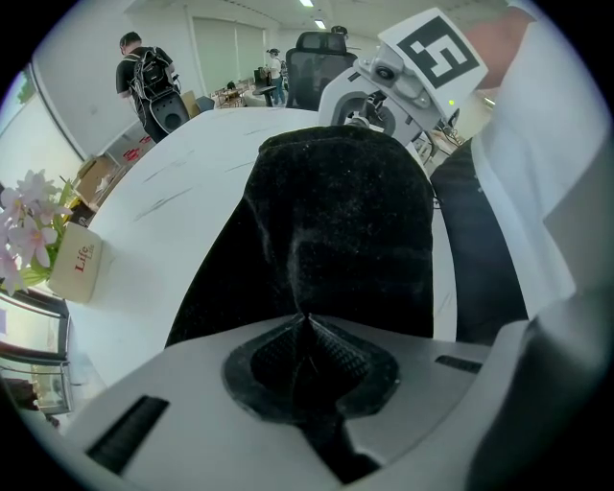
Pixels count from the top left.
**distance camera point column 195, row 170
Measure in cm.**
About 19.4cm

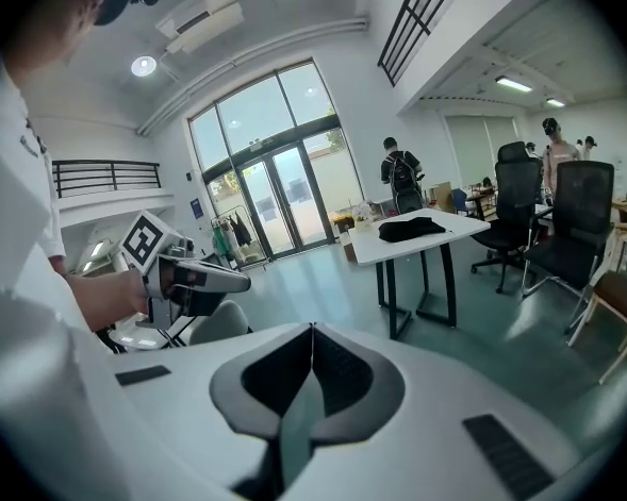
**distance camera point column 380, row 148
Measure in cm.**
About 279.7cm

